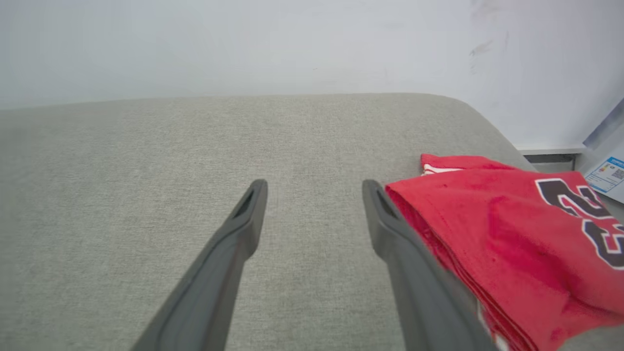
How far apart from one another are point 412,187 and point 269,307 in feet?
0.501

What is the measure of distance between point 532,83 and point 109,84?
100.7 cm

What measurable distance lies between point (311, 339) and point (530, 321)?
14.2 cm

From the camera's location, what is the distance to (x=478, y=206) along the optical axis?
0.607 ft

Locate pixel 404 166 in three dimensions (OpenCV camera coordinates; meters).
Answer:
(0.106, -0.008, 0.270)

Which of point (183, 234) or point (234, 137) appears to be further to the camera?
point (234, 137)

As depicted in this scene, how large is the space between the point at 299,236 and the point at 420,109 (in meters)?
0.290

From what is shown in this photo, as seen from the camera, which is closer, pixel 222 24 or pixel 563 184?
pixel 563 184

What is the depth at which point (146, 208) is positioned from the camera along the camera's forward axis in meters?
0.223

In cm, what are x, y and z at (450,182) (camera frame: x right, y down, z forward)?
(12.5, 0.8, 21.4)

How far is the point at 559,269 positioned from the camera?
0.535 feet

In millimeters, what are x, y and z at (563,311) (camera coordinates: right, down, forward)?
(185, 102, 162)

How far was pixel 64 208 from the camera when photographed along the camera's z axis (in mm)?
223

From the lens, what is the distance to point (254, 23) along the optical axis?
0.463 meters

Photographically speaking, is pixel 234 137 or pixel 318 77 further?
pixel 318 77

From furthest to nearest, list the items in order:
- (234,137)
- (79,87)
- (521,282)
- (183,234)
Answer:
(79,87)
(234,137)
(183,234)
(521,282)

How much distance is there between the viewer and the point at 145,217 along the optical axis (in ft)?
0.711

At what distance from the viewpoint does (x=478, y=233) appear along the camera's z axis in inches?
6.90

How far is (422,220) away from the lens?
0.635 feet

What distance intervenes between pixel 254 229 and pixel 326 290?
4.61 inches

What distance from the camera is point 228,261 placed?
73 mm

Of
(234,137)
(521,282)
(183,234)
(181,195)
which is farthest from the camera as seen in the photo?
(234,137)

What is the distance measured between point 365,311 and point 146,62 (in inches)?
24.30
